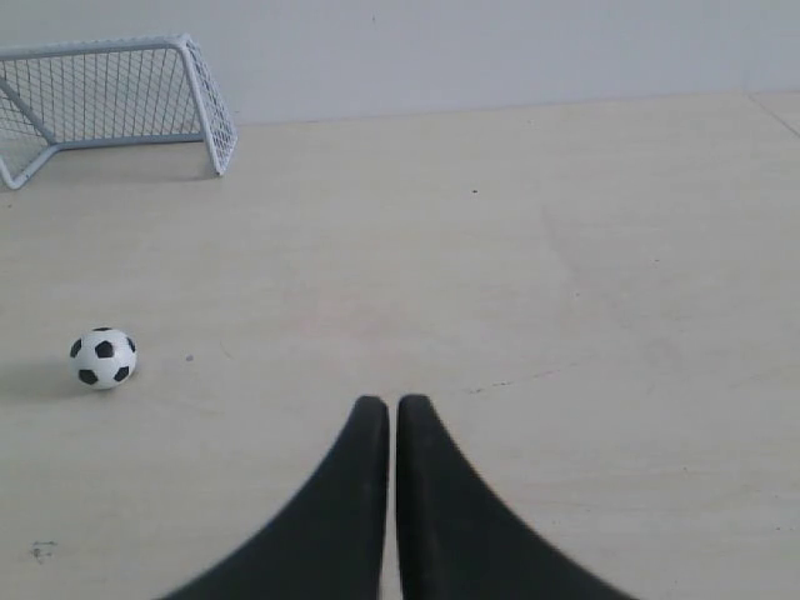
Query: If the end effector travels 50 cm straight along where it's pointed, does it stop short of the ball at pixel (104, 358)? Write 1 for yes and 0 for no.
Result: 0
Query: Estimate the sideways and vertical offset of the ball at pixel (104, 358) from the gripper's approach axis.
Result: Left: 16.1 cm, then down: 9.3 cm.
